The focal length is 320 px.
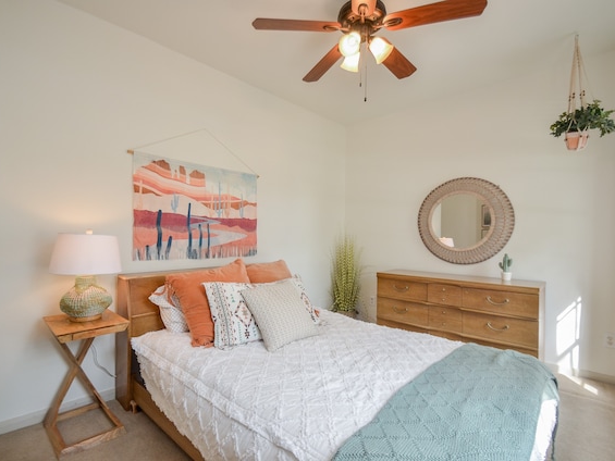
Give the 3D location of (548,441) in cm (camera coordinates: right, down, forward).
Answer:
(97, 85, 129)

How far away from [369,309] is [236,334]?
7.97 feet

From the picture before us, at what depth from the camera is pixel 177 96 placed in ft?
8.50

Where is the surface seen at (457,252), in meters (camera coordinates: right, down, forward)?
(1.53, 0.23, 3.25)

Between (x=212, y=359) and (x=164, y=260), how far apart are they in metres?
1.16

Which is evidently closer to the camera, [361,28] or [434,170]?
[361,28]

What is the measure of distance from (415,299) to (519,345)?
870 millimetres

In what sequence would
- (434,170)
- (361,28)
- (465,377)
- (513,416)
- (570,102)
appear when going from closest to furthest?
(513,416) → (465,377) → (361,28) → (570,102) → (434,170)

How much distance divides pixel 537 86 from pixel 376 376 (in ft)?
9.77

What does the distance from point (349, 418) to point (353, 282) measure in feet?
9.15

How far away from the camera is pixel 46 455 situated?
1.68 m

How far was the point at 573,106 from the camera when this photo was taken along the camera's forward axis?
109 inches

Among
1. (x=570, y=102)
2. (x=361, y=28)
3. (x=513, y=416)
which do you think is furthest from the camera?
(x=570, y=102)

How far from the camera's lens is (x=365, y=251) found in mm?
4038

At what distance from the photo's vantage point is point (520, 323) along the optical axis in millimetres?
2521

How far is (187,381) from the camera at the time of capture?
153cm

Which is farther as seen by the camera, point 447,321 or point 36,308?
point 447,321

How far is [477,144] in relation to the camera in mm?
3208

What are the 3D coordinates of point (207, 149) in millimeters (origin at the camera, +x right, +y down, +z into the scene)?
(-889, -719, 2788)

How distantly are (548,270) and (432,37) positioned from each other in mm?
2188

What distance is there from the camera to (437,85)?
3.11m

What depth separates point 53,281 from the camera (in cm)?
202

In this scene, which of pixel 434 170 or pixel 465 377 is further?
pixel 434 170
